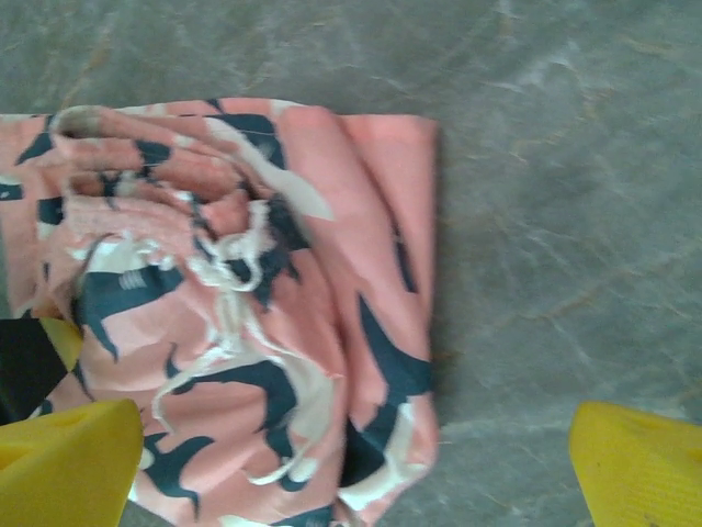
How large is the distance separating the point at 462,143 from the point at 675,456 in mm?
149

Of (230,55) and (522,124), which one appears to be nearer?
(522,124)

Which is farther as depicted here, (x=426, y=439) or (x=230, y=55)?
(x=230, y=55)

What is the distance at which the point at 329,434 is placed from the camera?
20.3cm

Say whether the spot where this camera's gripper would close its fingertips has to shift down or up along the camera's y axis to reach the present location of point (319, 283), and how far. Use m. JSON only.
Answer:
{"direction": "up", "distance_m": 0.024}

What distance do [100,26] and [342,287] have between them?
232 mm

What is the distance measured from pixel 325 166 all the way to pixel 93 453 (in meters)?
0.147

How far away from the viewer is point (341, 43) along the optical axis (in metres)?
0.206

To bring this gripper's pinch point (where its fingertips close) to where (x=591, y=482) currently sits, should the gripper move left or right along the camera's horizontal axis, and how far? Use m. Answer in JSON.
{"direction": "right", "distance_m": 0.047}

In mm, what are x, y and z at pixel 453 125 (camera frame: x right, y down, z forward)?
(44, -60, 191)

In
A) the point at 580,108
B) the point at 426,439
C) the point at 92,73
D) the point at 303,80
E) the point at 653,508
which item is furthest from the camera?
the point at 92,73

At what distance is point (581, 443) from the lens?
0.089m

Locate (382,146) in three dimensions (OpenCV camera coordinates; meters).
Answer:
(0.012, -0.051, 0.193)

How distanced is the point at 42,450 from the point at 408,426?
0.500 ft

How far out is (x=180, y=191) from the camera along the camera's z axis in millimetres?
215

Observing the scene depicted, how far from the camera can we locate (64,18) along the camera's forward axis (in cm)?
28.0

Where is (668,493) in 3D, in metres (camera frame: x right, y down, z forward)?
(0.048, 0.036, 0.066)

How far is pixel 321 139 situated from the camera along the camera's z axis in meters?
0.197

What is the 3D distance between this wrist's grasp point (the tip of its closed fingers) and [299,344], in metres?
0.102

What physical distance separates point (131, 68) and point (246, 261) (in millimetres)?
171

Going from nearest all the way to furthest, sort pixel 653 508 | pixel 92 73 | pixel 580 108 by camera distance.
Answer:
pixel 653 508 → pixel 580 108 → pixel 92 73

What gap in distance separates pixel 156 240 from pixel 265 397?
0.330 feet

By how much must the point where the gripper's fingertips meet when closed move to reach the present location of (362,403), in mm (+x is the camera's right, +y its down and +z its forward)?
(3, 32, 108)

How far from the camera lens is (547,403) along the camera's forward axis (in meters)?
0.191

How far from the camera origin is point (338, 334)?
0.681 ft

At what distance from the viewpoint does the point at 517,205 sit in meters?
0.185

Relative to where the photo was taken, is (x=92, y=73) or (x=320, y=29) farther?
(x=92, y=73)
